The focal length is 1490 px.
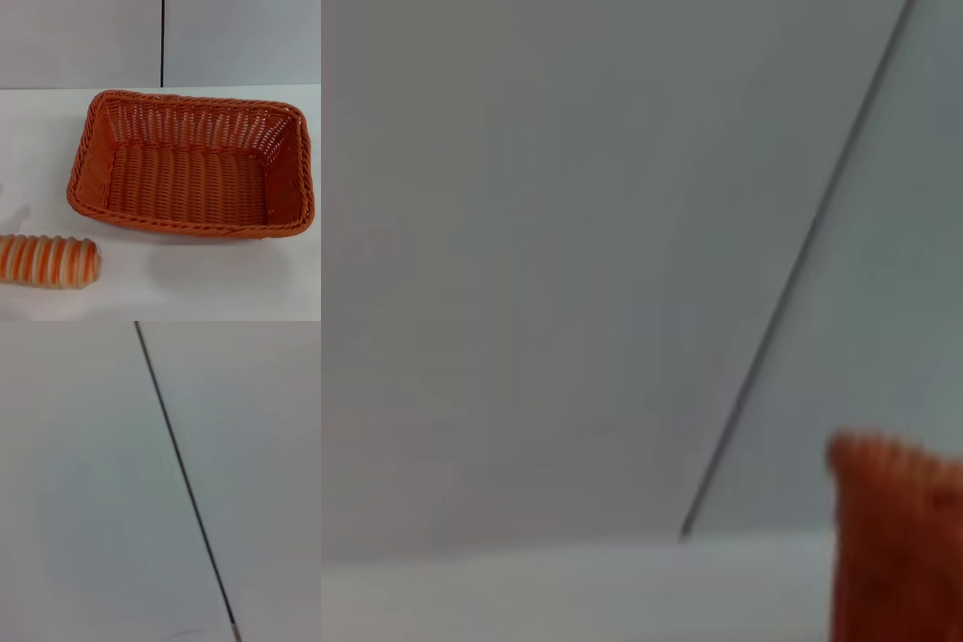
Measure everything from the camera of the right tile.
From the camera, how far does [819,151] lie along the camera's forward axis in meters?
0.456

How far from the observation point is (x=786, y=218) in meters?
0.461

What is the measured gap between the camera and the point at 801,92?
43.9 centimetres

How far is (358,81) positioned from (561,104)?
0.190 ft

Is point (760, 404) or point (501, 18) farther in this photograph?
point (760, 404)

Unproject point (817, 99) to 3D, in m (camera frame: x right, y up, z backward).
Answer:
(0.052, 0.067, -0.445)

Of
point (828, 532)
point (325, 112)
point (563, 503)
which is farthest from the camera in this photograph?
point (828, 532)

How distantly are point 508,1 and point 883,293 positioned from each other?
0.660 ft

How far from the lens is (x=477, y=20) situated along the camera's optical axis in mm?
358

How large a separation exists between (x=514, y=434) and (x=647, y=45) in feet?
0.382

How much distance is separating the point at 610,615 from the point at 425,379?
0.306 feet

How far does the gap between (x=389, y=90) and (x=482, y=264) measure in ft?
0.195

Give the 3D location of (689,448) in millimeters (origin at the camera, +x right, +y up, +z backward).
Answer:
(15, -41, -481)

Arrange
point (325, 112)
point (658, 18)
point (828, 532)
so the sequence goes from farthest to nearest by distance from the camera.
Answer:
point (828, 532) > point (658, 18) > point (325, 112)

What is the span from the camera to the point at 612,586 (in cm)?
45.6

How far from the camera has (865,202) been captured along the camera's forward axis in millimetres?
482

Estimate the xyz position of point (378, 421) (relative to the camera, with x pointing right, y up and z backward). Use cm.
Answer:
(-6.7, -2.6, -39.6)

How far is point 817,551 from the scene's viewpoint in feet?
1.754

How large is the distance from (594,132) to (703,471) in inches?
5.58

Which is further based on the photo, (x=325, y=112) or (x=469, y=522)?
(x=469, y=522)

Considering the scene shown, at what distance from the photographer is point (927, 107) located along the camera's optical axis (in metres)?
0.480

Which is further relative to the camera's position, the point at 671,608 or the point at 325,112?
the point at 671,608

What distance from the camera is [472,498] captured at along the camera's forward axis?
0.430 m
